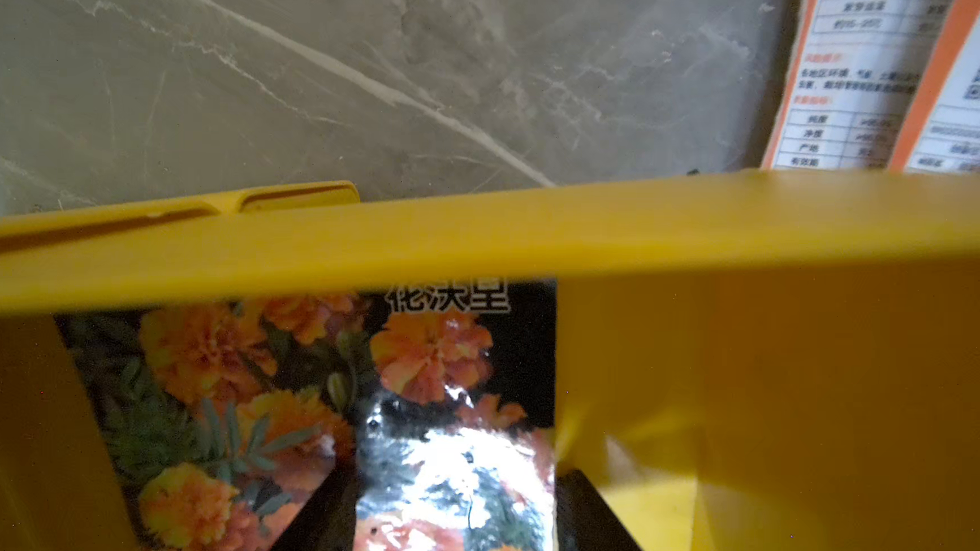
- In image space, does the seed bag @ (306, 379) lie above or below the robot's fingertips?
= above
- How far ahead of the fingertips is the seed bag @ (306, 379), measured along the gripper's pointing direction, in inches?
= 0.6
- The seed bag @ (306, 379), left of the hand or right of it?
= left
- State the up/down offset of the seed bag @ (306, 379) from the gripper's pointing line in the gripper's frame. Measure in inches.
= up by 0.8
